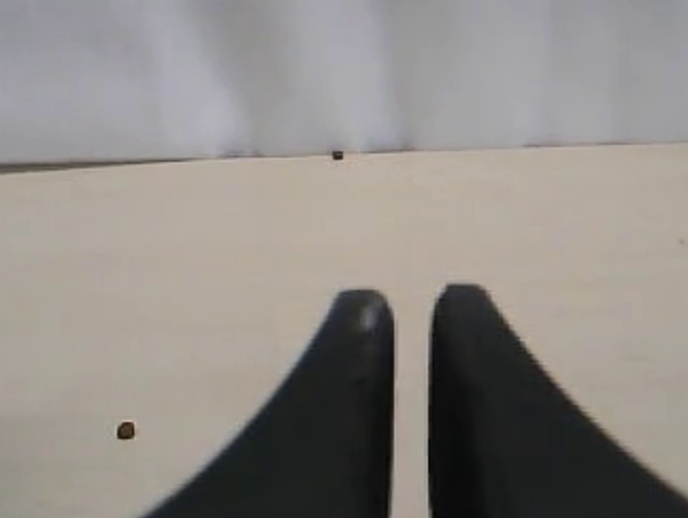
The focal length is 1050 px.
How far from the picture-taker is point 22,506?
440mm

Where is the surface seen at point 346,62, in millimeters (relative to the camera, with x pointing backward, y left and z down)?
(-678, -1, -128)

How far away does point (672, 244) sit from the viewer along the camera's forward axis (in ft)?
1.966

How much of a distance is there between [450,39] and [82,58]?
0.239m

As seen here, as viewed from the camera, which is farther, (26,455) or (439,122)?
(439,122)

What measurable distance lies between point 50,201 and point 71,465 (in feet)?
0.824

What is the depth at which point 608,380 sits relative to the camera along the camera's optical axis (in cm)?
49.6

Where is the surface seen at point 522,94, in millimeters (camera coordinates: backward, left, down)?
(-695, -120, -110)

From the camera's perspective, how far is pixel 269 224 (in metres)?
0.632

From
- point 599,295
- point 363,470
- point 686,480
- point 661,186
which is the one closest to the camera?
point 363,470

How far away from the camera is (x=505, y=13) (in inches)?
26.01

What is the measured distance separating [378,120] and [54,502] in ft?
1.150

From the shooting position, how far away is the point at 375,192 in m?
0.663

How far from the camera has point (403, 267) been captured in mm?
587

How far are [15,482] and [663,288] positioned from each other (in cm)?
33.1

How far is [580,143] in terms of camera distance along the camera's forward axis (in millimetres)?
717

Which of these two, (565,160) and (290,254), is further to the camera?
(565,160)

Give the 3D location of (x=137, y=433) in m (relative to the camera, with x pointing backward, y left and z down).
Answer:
(-0.474, 0.089, 0.075)

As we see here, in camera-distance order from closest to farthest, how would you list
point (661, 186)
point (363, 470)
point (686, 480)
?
point (363, 470)
point (686, 480)
point (661, 186)

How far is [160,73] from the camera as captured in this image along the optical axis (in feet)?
2.228

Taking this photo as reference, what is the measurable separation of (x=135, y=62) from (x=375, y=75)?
15.7cm

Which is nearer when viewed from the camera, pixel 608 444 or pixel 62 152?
pixel 608 444

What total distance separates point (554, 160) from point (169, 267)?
27.0 cm
